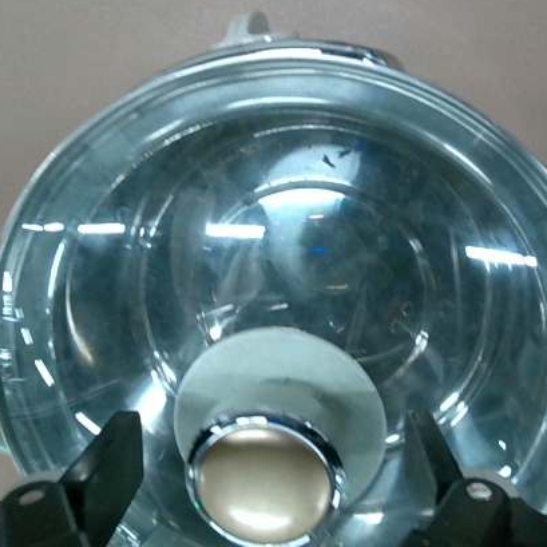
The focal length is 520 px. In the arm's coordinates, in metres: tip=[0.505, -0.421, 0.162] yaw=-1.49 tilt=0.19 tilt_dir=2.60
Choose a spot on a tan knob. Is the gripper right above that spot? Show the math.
Tan knob: at (264, 484)
Spot straight below the gripper: (273, 427)
Gap right in the image ≈ 0.002 m
Gap up in the image ≈ -0.003 m
Image right, in the arm's axes = (cos(yaw), sin(yaw)) = (cos(-1.49), sin(-1.49)) = (0.081, -0.997)
Image up, in the arm's axes = (-sin(yaw), cos(yaw)) = (0.997, 0.081)
Move = gap right × image right + gap up × image up = 0.002 × (0.081, -0.997) + (-0.003) × (0.997, 0.081) = (-0.003, -0.002) m
Target = tip + move = (0.505, -0.421) + (-0.003, -0.002) = (0.502, -0.423) m
Length of the move = √((-0.003)² + (-0.002)²) = 0.004 m
Lined up (within 0.02 m)? 0.004 < 0.02, so yes
